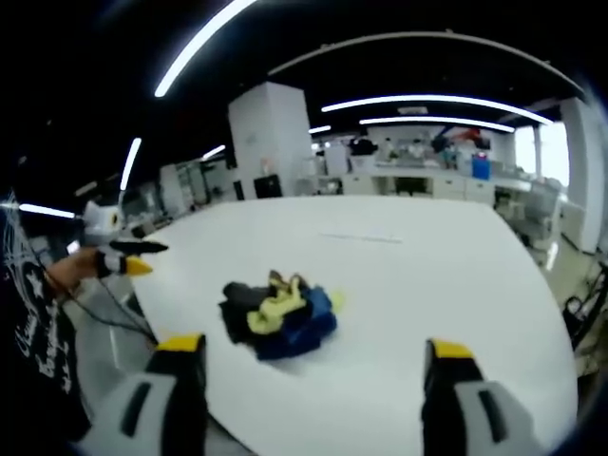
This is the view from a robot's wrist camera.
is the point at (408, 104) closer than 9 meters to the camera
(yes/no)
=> yes
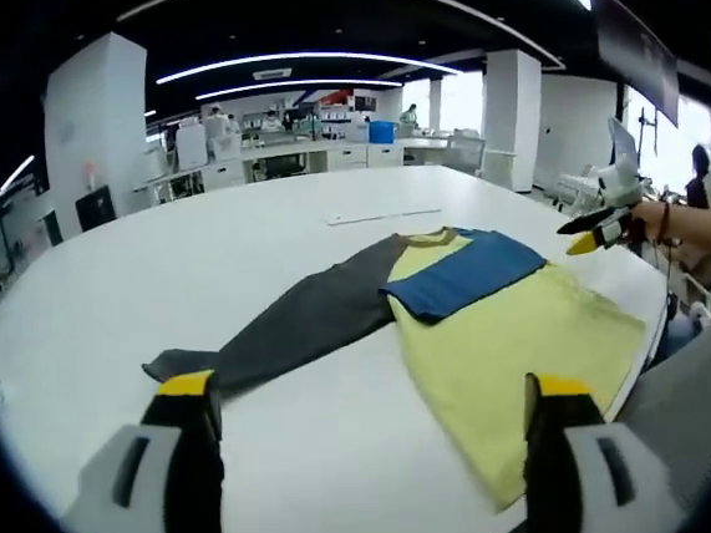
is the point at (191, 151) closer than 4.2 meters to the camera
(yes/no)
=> yes
